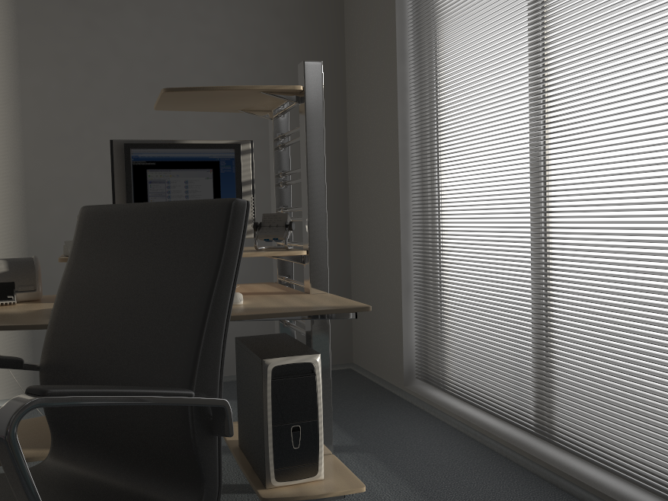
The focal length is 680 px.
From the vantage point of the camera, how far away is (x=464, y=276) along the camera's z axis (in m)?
3.23

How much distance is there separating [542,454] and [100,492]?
1887 mm

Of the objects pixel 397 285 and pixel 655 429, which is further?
pixel 397 285

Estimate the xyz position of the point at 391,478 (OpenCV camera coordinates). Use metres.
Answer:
(0.22, 0.87, 2.59)

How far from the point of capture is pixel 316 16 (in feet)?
14.3

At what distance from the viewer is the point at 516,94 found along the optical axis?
2.95 meters

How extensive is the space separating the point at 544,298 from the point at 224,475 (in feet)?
4.72

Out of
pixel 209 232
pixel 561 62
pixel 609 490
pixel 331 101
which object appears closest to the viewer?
pixel 209 232

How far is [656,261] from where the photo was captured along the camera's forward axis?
2.08m

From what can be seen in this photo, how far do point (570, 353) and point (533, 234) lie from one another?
20.3 inches

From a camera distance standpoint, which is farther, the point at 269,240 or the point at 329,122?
the point at 329,122

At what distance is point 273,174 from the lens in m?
2.87

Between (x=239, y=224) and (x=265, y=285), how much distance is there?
1.53 metres

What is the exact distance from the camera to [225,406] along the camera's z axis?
117cm

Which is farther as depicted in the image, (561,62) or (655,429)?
(561,62)

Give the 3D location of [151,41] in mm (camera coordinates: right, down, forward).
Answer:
(-1079, -1240, 4021)

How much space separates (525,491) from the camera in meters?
2.42

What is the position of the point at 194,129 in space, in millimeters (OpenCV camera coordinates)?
(-847, -739, 4120)

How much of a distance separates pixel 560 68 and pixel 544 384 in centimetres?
122

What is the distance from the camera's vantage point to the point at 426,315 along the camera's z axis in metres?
3.61

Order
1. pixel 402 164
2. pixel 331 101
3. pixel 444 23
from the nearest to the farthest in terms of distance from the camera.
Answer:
pixel 444 23 < pixel 402 164 < pixel 331 101

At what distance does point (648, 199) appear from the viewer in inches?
89.1

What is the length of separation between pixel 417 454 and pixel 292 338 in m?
0.80
